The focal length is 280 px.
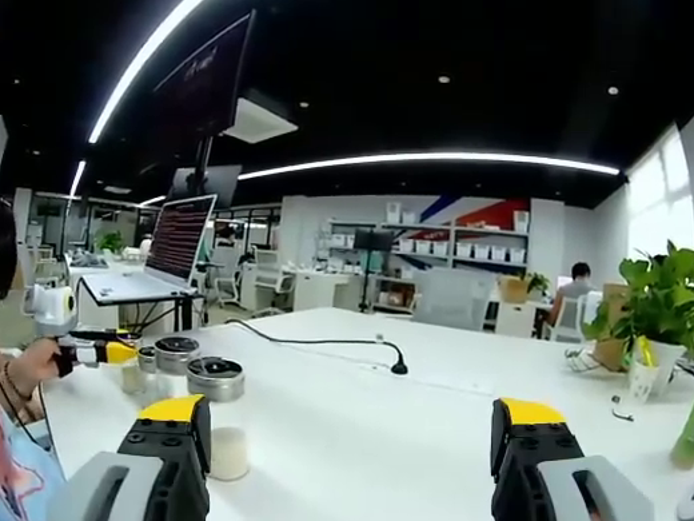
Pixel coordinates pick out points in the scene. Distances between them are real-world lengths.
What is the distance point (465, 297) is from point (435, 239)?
12.664 ft

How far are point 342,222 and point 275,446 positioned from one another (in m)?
5.438

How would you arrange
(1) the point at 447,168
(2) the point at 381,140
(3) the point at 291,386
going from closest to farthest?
(3) the point at 291,386, (2) the point at 381,140, (1) the point at 447,168

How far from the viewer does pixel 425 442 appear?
0.305 m

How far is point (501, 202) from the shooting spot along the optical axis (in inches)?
184.30

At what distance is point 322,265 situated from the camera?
5.657 meters

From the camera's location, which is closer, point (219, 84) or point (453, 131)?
point (219, 84)

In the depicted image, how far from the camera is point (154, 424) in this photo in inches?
2.74

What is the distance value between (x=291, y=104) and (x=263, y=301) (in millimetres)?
2819

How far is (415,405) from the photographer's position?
415 mm

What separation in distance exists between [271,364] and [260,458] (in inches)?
12.13

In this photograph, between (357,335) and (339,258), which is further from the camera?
(339,258)

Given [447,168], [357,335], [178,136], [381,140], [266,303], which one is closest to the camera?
[178,136]

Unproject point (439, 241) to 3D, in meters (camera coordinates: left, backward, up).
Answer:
(-1.756, -5.128, 0.378)

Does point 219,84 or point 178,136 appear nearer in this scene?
point 219,84

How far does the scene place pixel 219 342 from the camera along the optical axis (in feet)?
2.034

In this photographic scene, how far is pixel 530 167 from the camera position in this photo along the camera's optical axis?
12.431 ft

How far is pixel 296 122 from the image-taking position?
3256 millimetres

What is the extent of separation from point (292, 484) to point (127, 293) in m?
0.553

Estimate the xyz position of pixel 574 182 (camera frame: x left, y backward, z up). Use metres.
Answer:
(-4.098, -3.705, 1.481)

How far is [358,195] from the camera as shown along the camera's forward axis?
5.655 metres

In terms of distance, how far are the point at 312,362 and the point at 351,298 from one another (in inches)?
151.33

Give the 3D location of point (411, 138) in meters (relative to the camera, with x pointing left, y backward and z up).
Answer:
(-0.883, -3.557, 1.698)
